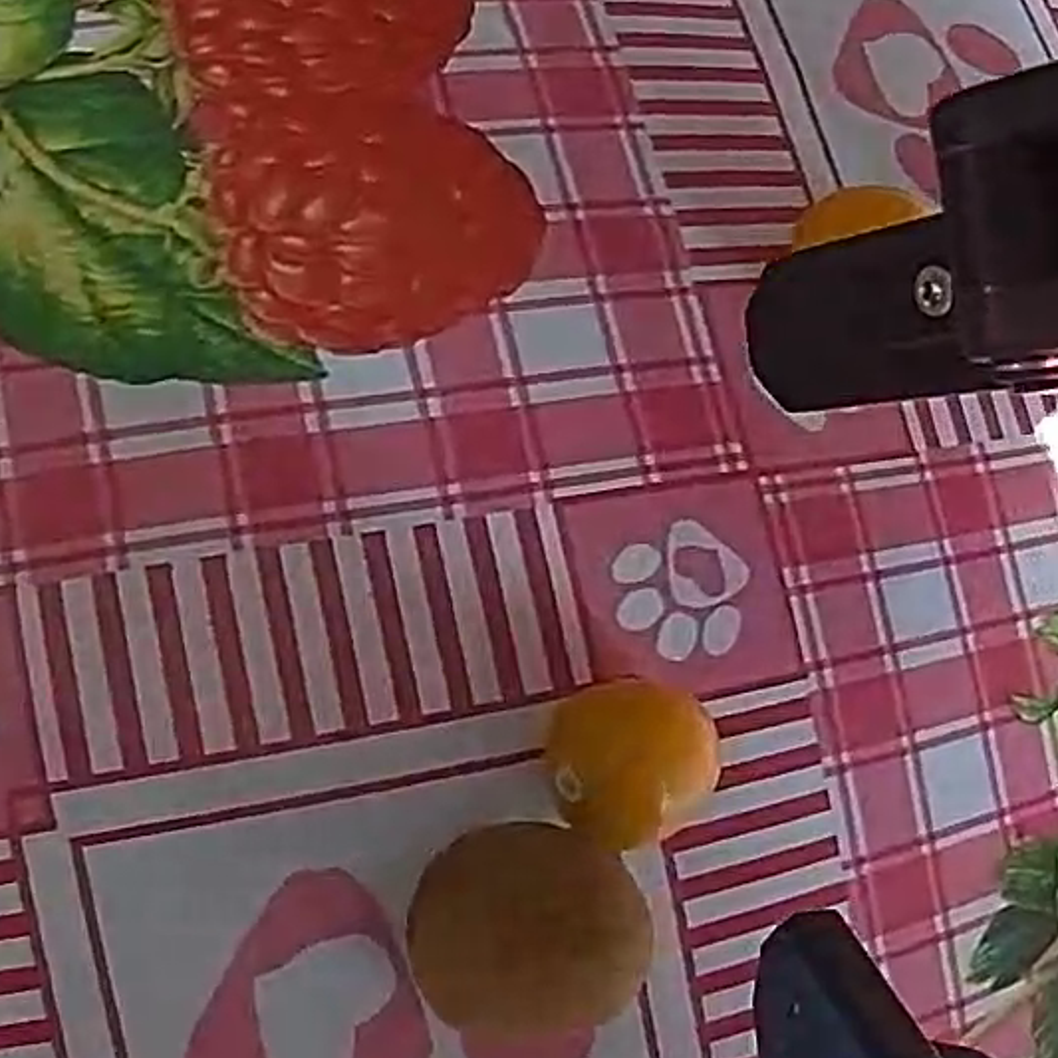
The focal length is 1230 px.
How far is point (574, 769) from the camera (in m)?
0.136
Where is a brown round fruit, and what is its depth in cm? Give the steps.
Location: (529, 929)
Edges: (405, 934), (651, 923)
Apparent size = √((651 − 405)² + (934 − 923)²) = 246 px
Actual size ≈ 2.8 cm
Depth = focal length × actual size ÷ apparent size = 1230 × 2.8 ÷ 246 = 14.0 cm
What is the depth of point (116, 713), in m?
0.140
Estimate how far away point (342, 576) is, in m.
0.148
